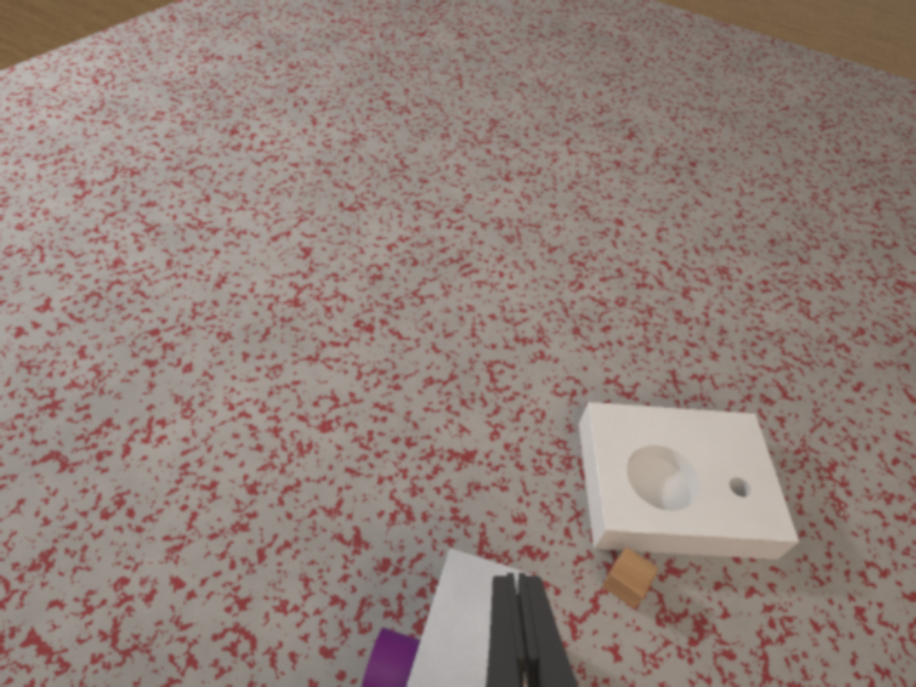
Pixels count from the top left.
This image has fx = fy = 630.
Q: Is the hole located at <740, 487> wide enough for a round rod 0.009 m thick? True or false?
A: True
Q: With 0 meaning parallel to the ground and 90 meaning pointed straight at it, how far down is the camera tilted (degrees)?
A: 49
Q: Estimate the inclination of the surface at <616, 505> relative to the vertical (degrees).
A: 90
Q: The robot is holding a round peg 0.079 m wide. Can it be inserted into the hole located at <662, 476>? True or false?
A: False
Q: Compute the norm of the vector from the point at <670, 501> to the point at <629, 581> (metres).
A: 0.066
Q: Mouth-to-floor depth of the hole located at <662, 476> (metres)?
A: 0.014
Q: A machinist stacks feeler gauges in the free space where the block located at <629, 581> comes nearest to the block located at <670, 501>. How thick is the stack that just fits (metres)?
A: 0.006
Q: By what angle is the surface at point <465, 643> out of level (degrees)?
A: 0
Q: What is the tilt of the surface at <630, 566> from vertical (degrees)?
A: 90
